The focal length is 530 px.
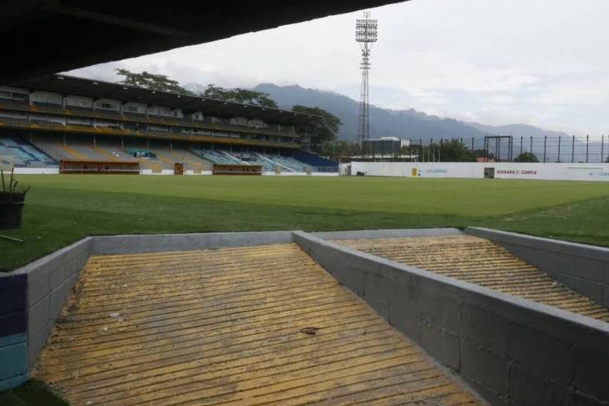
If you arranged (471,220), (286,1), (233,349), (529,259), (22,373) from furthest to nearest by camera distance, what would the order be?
1. (471,220)
2. (529,259)
3. (233,349)
4. (22,373)
5. (286,1)

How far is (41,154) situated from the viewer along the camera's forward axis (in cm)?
6456

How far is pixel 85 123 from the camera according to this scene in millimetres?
74131

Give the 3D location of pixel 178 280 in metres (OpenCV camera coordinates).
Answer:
(-2.07, 1.27, 8.72)

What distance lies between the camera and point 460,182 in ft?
159

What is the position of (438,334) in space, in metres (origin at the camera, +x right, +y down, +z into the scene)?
(1.73, 1.70, 6.75)

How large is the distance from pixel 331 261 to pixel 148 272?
3158mm

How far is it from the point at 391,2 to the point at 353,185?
38557 millimetres

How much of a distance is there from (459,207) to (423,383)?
1516cm

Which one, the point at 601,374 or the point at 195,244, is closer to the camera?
the point at 601,374

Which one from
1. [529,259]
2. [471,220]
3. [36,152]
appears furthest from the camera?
[36,152]

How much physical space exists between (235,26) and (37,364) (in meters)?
4.50

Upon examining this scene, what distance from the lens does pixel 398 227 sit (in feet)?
43.5

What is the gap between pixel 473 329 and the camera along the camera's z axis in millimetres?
6144

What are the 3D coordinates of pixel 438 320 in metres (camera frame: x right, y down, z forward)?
(1.73, 1.52, 6.76)

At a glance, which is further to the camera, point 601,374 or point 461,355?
point 461,355

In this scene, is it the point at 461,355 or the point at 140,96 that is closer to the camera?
the point at 461,355

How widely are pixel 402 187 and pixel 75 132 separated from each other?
5220cm

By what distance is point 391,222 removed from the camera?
48.3ft

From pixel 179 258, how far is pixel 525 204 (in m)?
17.7

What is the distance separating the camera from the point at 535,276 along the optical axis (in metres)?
10.5

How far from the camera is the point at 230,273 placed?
30.0 feet

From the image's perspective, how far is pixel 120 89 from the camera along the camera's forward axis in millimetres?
72342
